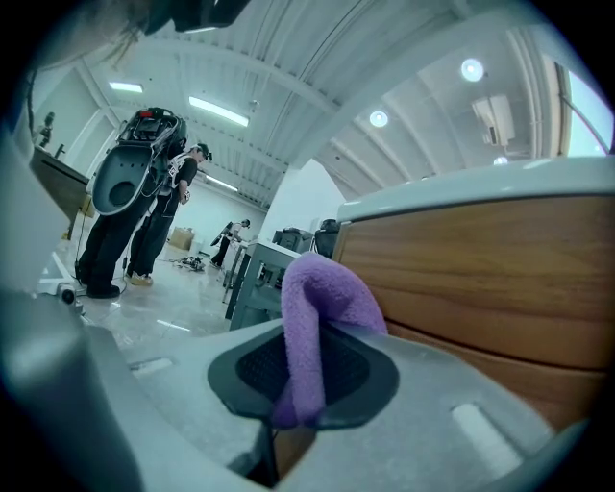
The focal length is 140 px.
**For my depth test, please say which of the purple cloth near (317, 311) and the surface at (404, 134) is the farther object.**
The surface at (404, 134)

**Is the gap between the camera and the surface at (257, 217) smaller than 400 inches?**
Yes

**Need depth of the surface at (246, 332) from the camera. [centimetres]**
7.2 centimetres

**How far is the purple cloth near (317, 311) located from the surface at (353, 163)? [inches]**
203.9 inches

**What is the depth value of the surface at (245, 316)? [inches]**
42.1 inches

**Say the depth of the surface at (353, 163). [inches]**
167.2 inches

